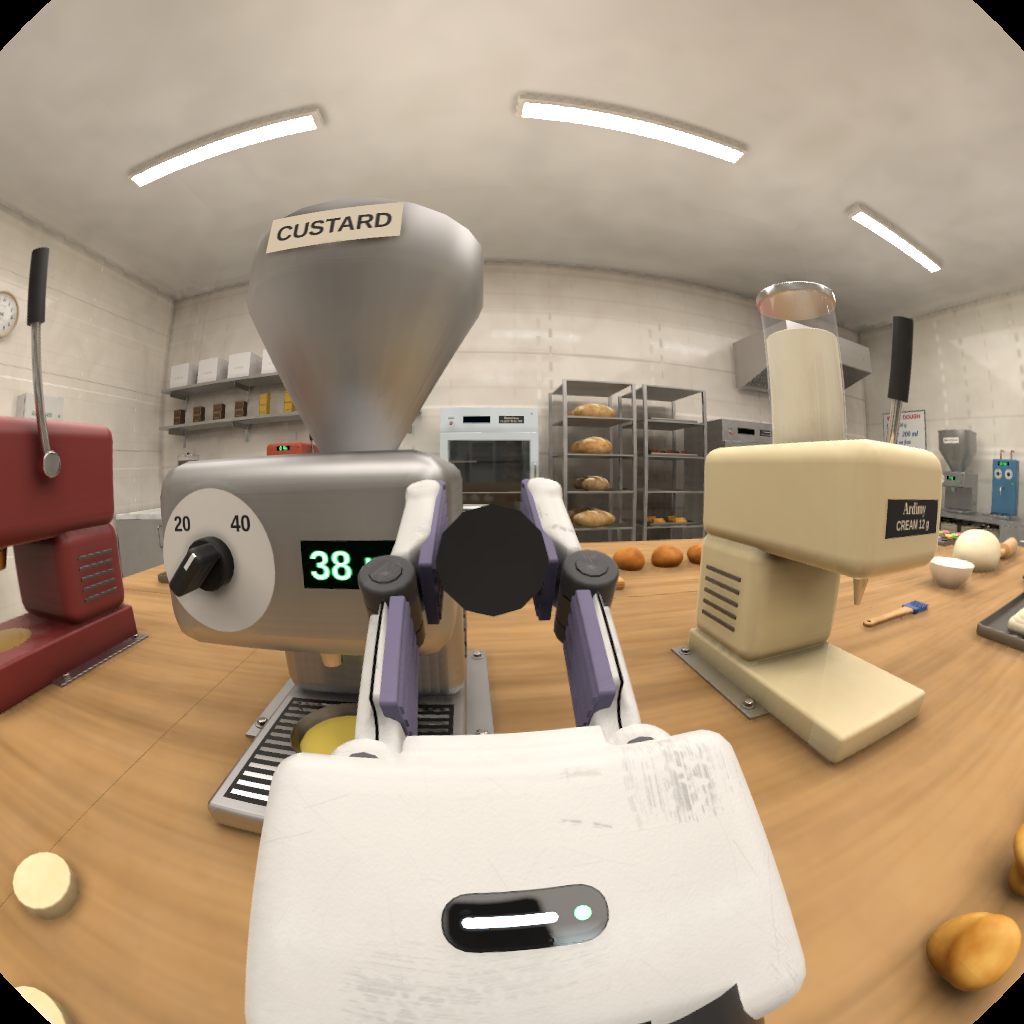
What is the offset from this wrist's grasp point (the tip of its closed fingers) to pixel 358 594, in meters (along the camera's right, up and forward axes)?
(-0.066, -0.033, 0.054)

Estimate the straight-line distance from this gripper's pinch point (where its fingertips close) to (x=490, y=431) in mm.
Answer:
2495

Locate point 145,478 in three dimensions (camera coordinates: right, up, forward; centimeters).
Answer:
(-328.8, 30.1, 269.6)

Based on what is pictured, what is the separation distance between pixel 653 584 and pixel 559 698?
48.5cm

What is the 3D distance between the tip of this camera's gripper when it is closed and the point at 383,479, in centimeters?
7.6

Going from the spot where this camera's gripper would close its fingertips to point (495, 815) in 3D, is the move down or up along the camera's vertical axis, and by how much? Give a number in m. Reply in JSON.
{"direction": "down", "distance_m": 0.031}

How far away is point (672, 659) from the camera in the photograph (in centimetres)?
46.7

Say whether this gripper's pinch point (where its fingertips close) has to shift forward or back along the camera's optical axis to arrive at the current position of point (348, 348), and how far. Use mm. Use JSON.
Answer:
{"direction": "forward", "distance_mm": 131}

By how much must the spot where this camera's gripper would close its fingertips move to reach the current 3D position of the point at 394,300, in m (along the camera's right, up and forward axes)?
(-0.074, 0.156, 0.123)

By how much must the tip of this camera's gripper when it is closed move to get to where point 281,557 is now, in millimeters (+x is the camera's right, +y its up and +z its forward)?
(-106, -16, 48)

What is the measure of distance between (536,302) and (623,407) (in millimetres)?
1146

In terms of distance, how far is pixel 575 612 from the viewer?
0.311ft

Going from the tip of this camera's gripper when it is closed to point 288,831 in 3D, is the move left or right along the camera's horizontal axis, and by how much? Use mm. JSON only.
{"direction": "left", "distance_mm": 20}

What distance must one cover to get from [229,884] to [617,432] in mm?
3475

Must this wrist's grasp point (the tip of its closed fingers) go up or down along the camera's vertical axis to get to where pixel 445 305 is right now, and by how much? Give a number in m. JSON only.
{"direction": "up", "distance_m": 0.165}

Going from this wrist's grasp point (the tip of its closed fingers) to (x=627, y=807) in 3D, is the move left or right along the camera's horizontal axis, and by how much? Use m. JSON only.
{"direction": "right", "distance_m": 0.024}

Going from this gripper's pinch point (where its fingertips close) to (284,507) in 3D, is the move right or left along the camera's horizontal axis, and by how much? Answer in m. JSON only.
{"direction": "left", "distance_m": 0.102}

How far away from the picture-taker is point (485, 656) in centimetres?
49.0

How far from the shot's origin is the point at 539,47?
93.1 cm

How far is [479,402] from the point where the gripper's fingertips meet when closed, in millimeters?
3189
